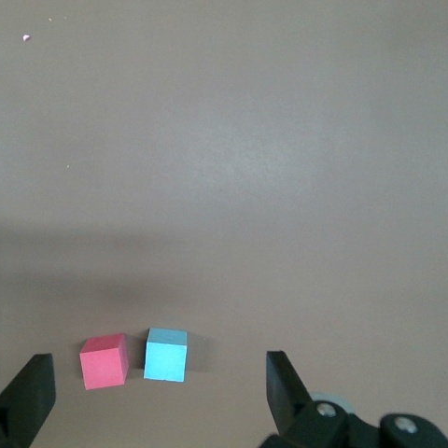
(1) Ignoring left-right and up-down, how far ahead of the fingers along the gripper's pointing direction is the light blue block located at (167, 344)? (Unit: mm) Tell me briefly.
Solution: 366mm ahead.
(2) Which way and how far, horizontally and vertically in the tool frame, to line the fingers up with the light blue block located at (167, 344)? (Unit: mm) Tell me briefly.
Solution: It's 12mm to the left and 164mm down.
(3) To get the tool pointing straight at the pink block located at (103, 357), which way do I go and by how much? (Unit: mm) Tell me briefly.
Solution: Roughly 109mm to the left and 181mm down.
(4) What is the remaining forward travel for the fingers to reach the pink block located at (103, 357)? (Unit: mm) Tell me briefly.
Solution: Looks like 362mm.
